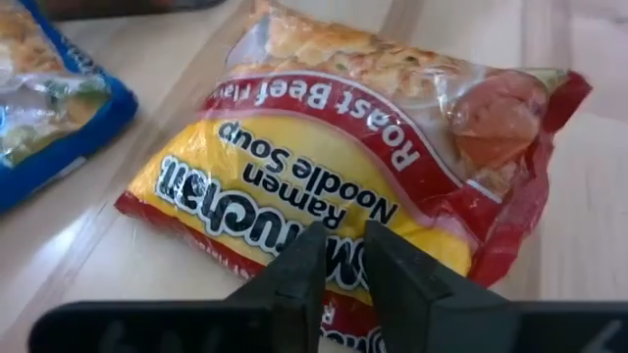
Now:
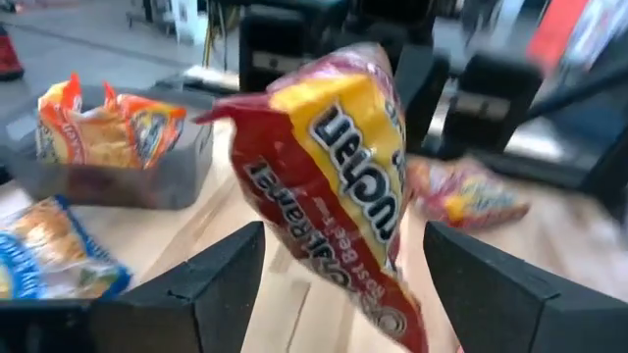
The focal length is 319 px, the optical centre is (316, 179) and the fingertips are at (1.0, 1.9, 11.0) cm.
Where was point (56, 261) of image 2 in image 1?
[4, 72]
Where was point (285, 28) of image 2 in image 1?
out of view
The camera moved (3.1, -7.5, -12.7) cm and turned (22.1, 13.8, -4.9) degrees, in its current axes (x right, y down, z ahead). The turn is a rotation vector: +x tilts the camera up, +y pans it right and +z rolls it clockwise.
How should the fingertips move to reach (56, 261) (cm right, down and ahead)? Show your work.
Same point in image 1: (4, 72)
Lens distortion: small
With the camera's turn undone = (4, 72) rotated by (-22.1, -13.8, 4.9) degrees = (-147, 150)
Shift in x = -147 − 56 = -203 px
Pixels from centre = -147 − 316 = -463 px
Depth = (focal length × move right − pixels from centre × move ahead) / shift = (319 × 3.1 − (-463) × (-12.7)) / (-203) = (988.9 − 5880.1) / (-203) = -4891.2 / (-203) = 24.1 cm
Right of the camera ≈ -20.0 cm
Down from the camera ≈ 6.3 cm
Offset = (right, down, depth) − fingertips = (-20.0, 6.3, 24.1) − (1.0, 1.9, 11.0) = (-21.0, 4.4, 13.1) cm
Between the fingers? no
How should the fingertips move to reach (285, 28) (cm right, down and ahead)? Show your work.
Same point in image 1: out of view, so can't triangulate
Estimated depth ≈ 19.6 cm
Right of the camera = (x − centre x) × depth / focal length = (285 − 316) × 19.6 / 319 = -1.9 cm
Down from the camera = (y − centre y) × depth / focal length = (28 − 179) × 19.6 / 319 = -9.3 cm
Offset = (right, down, depth) − fingertips = (-1.9, -9.3, 19.6) − (1.0, 1.9, 11.0) = (-2.9, -11.2, 8.6) cm
Between the fingers? no
